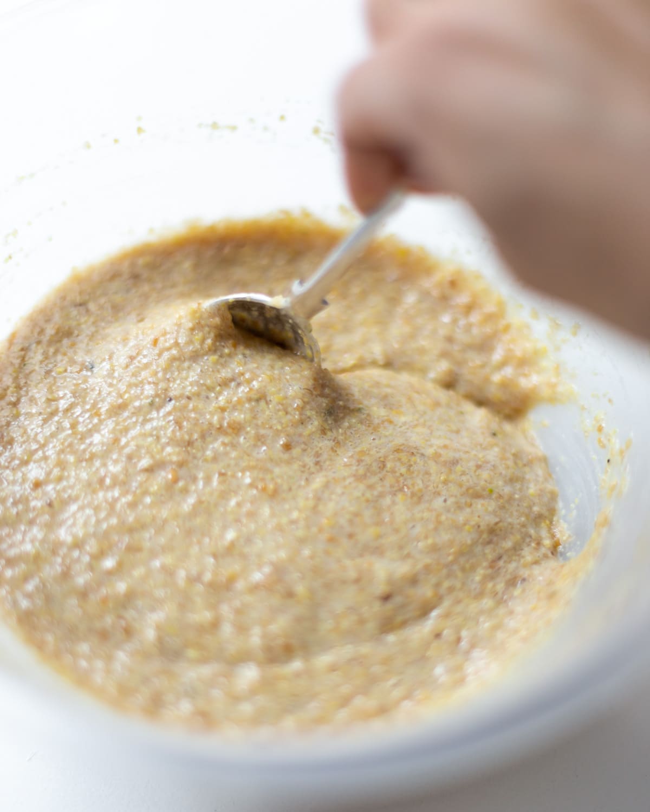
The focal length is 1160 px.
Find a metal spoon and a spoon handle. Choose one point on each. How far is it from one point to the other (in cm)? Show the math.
Metal spoon: at (305, 294), depth ≈ 44.0 cm
Spoon handle: at (339, 261), depth ≈ 41.4 cm
Difference across the image ≈ 1.6 cm
Depth difference = 44.0 − 41.4 = 2.6 cm
Distance = √(difference across the image² + depth difference²) = √(1.6² + 2.6²) = 3.1 cm
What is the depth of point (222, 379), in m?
0.445
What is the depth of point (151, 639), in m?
0.399
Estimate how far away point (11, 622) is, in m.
0.415
